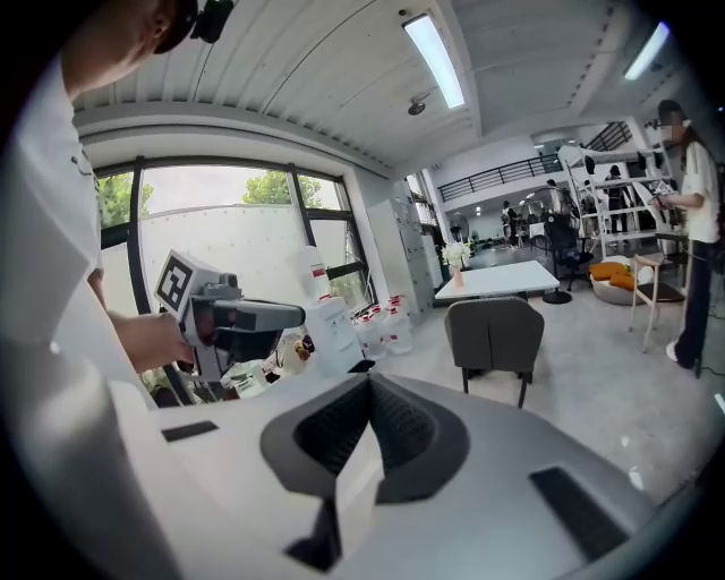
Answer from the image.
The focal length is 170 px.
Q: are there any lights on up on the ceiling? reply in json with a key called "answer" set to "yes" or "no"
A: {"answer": "yes"}
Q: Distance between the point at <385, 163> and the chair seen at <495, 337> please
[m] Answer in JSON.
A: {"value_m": 3.56}
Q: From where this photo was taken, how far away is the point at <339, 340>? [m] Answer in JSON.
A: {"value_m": 1.40}
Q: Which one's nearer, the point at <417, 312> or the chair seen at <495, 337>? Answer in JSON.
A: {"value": "chair seen at <495, 337>"}
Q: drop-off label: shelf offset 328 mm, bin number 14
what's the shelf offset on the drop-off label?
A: 328 mm
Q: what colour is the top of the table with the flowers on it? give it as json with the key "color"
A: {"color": "white"}
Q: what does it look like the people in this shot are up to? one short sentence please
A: someone seems to be holding up a hand-held gripper with a square marker on it, maybe testing it or recording with it.
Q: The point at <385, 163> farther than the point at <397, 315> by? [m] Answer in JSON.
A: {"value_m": 1.10}
